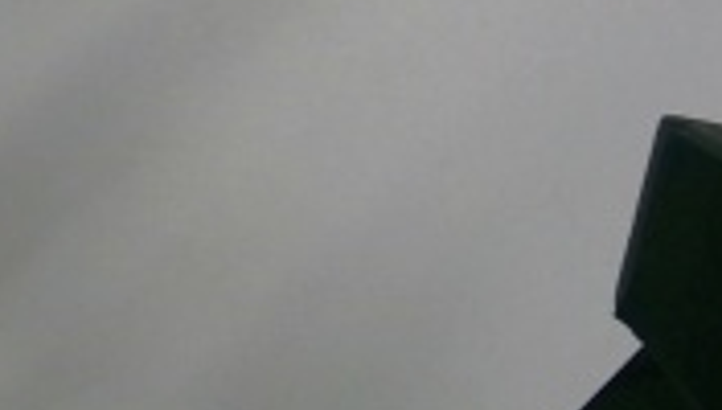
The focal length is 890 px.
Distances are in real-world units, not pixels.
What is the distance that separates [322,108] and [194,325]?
0.05 meters

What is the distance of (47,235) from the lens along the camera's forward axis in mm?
171

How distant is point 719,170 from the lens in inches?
3.47

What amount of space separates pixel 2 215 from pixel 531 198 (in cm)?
12.0

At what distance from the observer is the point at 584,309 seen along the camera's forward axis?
0.23 m

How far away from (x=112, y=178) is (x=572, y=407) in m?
0.13

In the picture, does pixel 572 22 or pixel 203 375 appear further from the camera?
pixel 572 22

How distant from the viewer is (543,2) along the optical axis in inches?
8.38

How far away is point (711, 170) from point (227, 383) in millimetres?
126

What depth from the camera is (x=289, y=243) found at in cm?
19.4

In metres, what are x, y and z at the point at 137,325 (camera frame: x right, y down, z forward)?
(-0.046, 0.025, 0.181)

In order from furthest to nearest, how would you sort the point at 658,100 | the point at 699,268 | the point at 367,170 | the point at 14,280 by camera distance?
1. the point at 658,100
2. the point at 367,170
3. the point at 14,280
4. the point at 699,268

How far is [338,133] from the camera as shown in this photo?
0.641 ft

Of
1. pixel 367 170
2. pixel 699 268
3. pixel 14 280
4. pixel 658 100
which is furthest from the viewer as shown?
pixel 658 100

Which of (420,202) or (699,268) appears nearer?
(699,268)

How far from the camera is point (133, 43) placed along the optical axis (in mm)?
174

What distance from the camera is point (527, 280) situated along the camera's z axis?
0.22 m

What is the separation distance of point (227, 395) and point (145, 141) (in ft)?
0.19

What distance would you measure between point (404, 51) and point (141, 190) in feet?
0.21

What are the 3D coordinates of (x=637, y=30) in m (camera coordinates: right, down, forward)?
(0.062, -0.040, 0.224)

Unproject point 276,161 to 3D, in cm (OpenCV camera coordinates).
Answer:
(-1.8, -0.9, 19.0)

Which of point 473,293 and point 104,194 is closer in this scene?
point 104,194

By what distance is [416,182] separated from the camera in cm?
20.5
